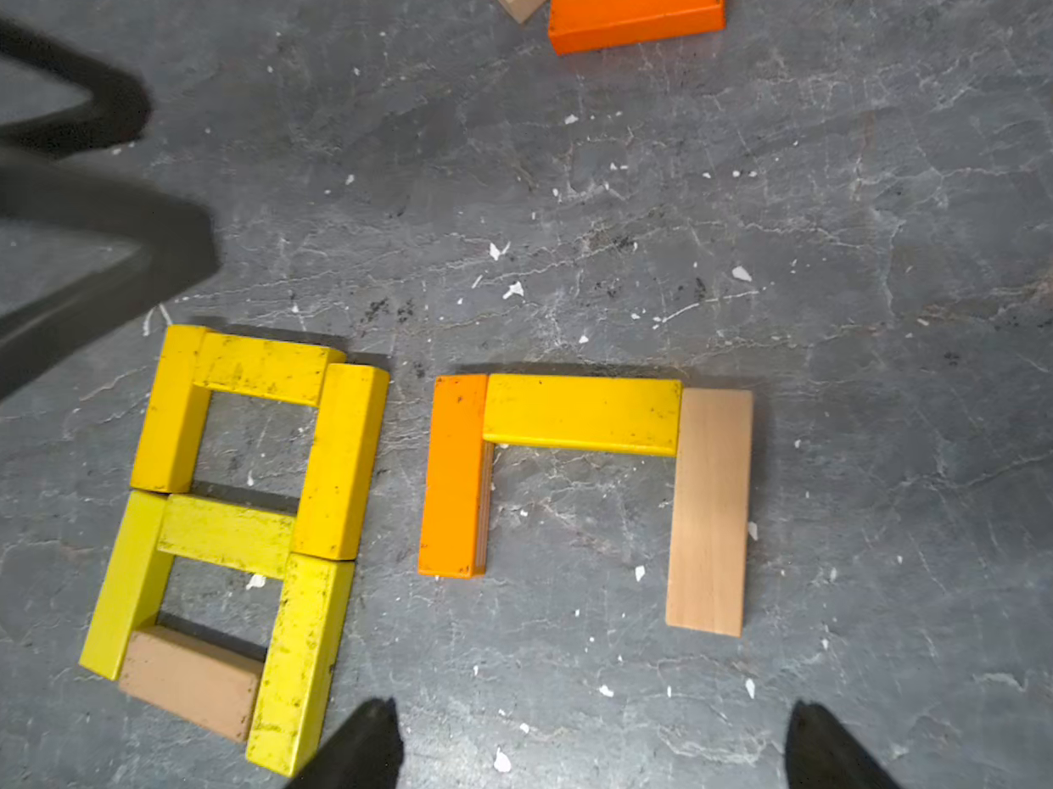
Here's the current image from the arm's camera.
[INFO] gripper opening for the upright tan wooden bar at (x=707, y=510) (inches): 1
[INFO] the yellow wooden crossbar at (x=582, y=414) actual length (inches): 4
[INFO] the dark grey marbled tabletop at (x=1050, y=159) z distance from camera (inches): 9
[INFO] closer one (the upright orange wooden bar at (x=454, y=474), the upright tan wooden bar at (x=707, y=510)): upright tan wooden bar
